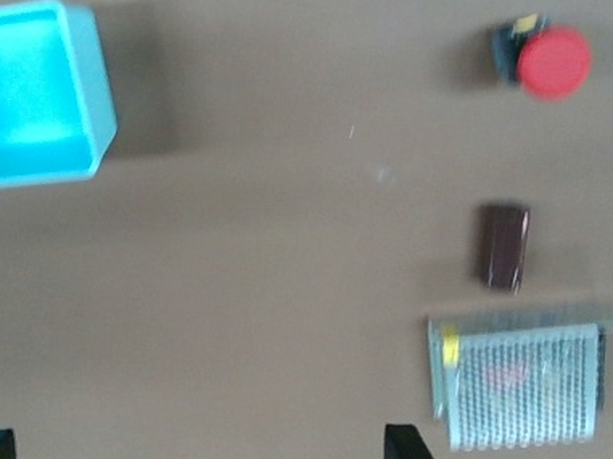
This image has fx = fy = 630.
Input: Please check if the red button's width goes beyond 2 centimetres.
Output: yep
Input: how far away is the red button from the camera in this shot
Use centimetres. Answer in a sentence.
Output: The camera's distance to the red button comes out to 34.7 centimetres.
